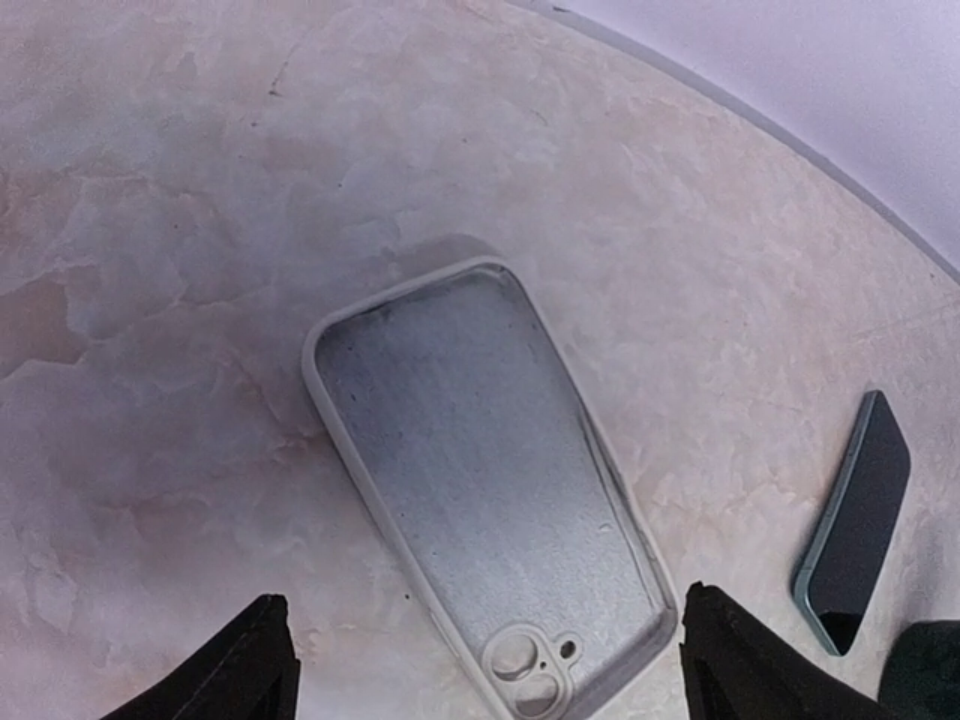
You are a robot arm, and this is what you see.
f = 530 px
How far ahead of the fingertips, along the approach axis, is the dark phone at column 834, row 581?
Approx. 7.2 centimetres.
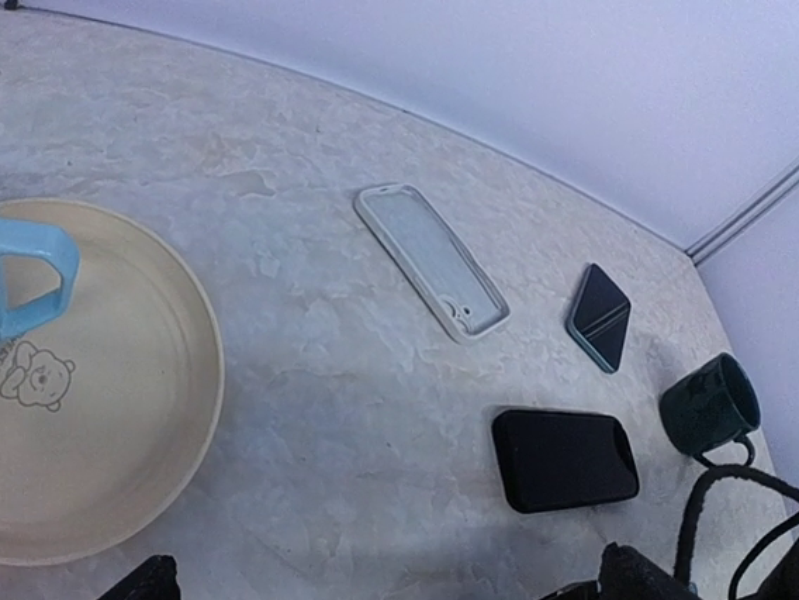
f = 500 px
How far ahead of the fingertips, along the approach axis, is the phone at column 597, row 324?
Approx. 36.5 centimetres.
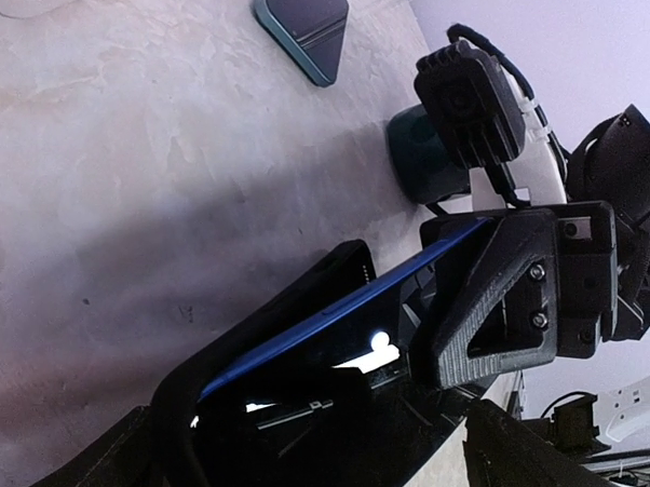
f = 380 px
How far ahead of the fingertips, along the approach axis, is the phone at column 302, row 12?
Approx. 19.5 centimetres.
